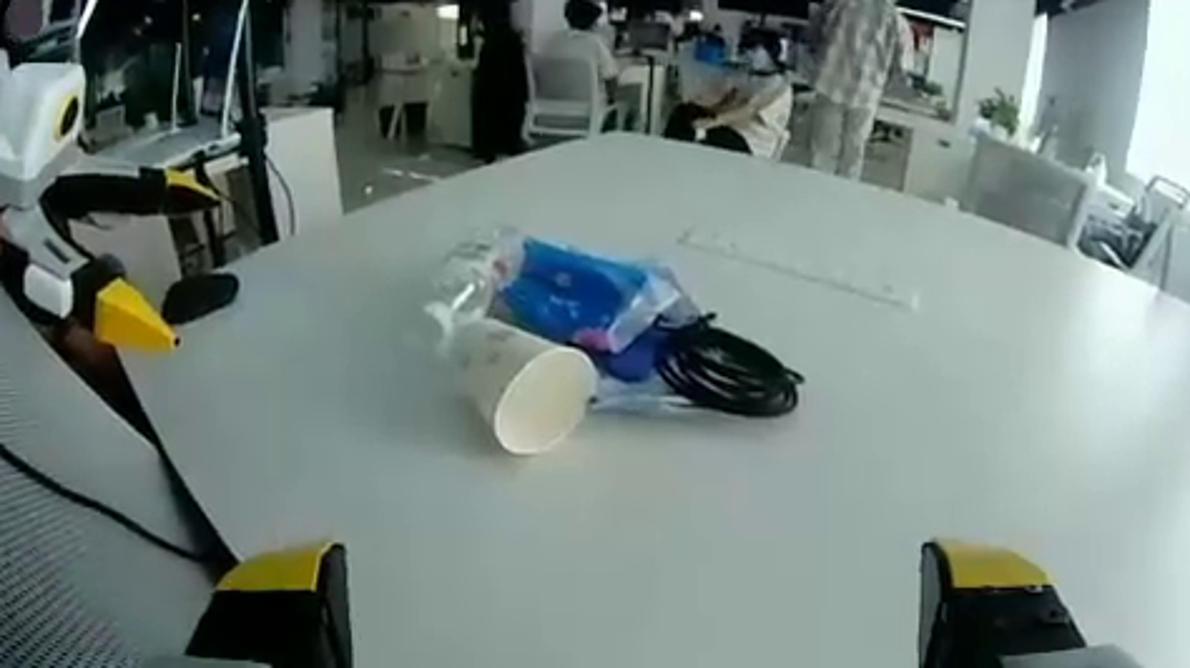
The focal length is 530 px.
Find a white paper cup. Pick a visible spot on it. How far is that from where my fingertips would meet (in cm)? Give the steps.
Where the fingertips would meet: at (674, 540), depth ~ 12.8 cm
White paper cup: at (530, 382), depth ~ 30.9 cm
Forward = object depth - fingertip depth = 30.9 - 12.8 = 18.1 cm
Right of the fingertips ~ -7.0 cm
Down from the fingertips ~ -2.0 cm
Straight-line distance = sqrt(forward**2 + right**2 + down**2) = sqrt(18.1**2 + (-7.0)**2 + (-2.0)**2) = 19.5 cm
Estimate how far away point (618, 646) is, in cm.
21.5
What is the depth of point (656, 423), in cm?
35.9
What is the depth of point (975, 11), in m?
3.681
